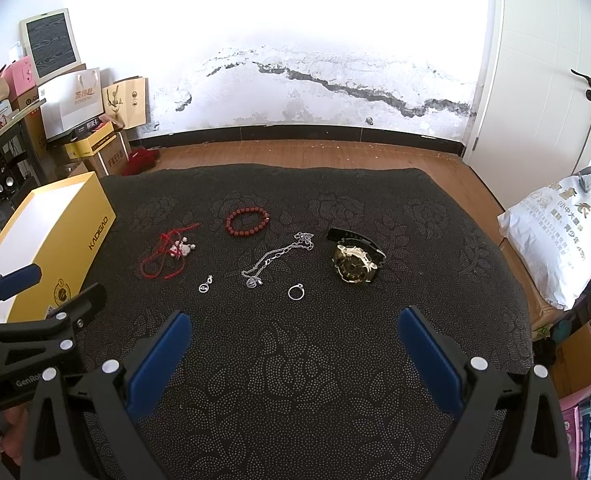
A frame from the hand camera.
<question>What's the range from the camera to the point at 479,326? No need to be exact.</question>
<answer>10 inches</answer>
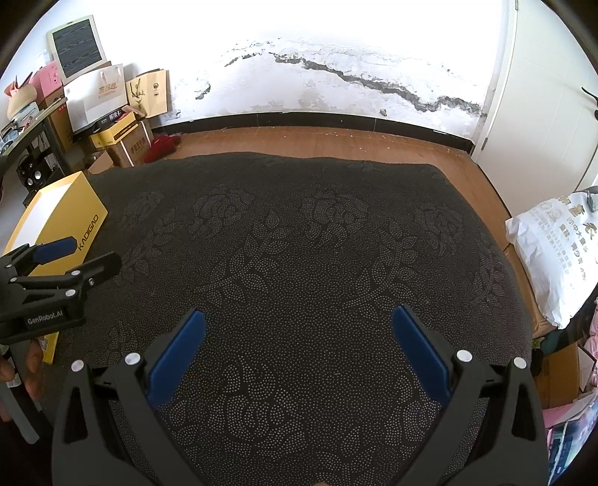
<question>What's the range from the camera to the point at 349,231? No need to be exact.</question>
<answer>11 inches</answer>
